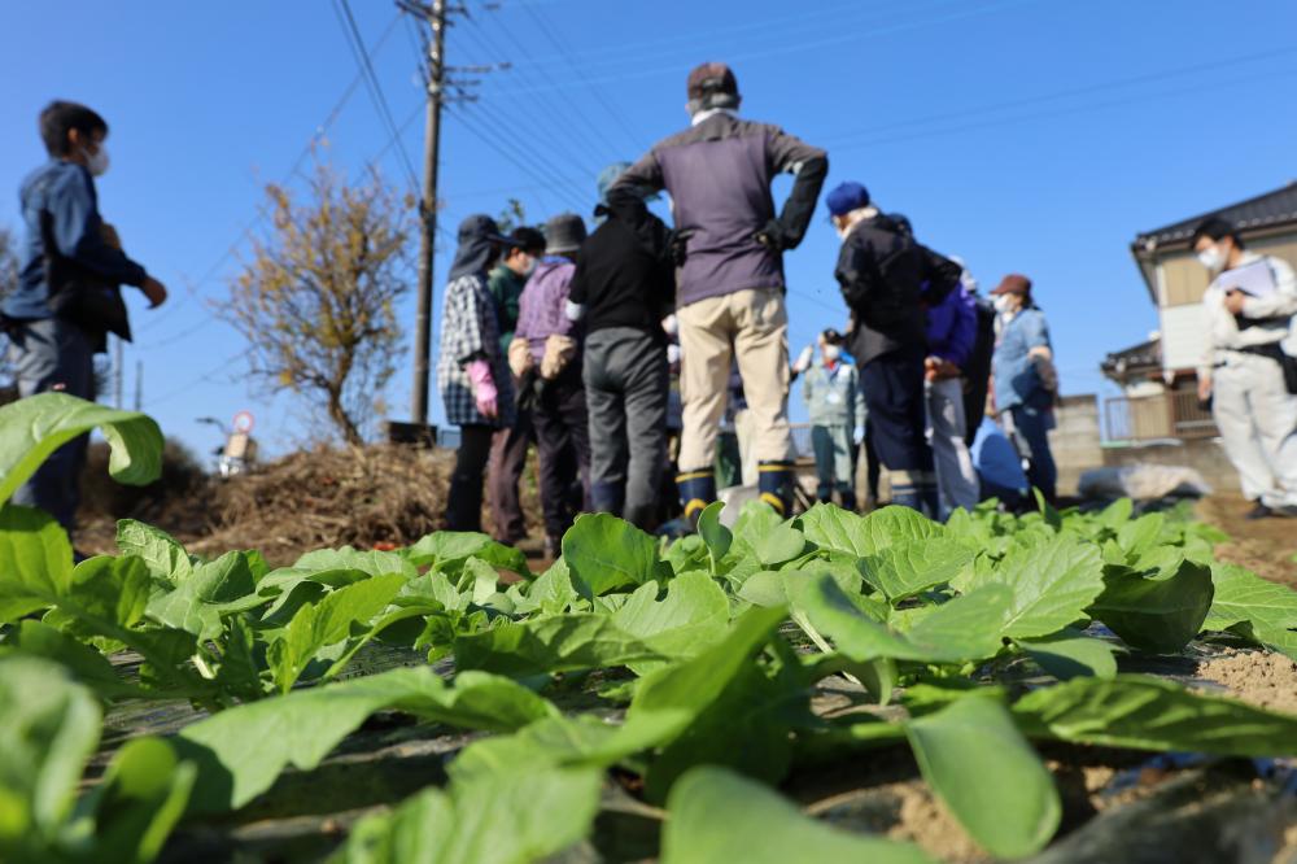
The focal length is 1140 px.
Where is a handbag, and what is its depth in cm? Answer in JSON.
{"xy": [82, 292], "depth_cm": 413.2}
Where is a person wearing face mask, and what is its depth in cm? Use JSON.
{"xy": [732, 273], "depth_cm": 424.5}
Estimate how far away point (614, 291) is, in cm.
446.1
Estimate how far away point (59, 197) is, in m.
4.104
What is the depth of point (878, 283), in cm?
481.1
